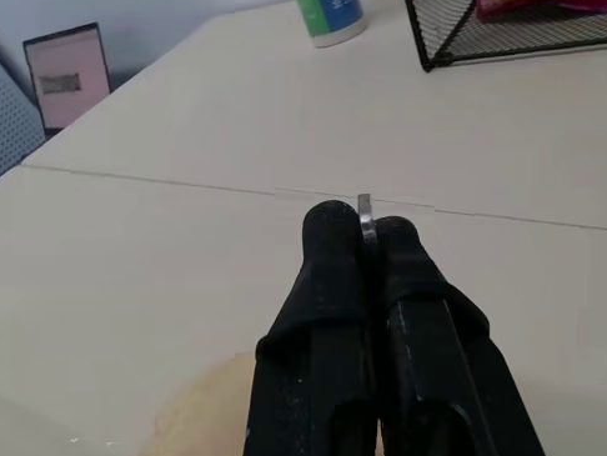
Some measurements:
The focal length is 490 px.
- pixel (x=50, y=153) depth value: 608 mm
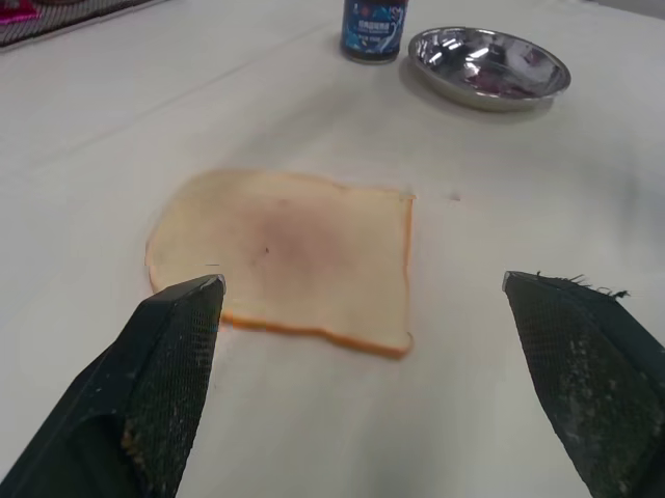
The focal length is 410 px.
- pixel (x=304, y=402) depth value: 174 mm
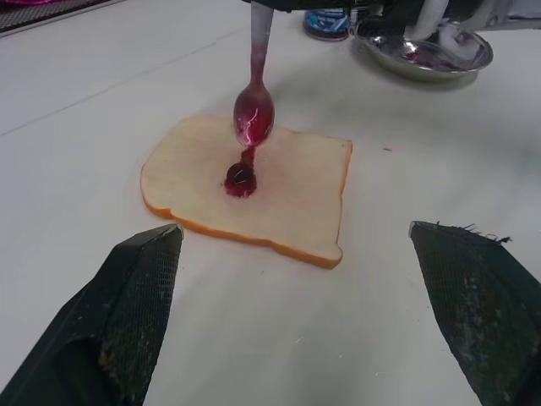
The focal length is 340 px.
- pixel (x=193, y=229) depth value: 206 mm
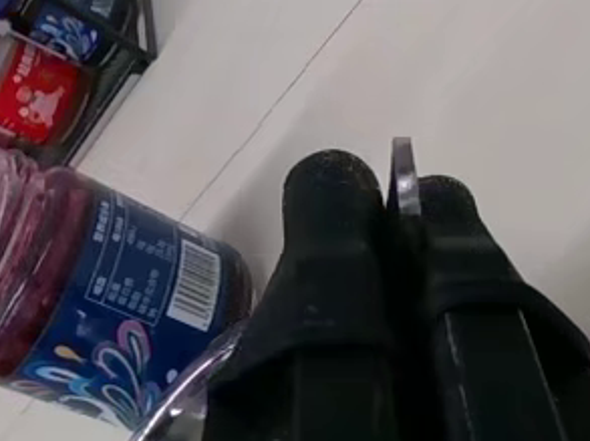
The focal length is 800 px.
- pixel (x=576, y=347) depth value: 69 mm
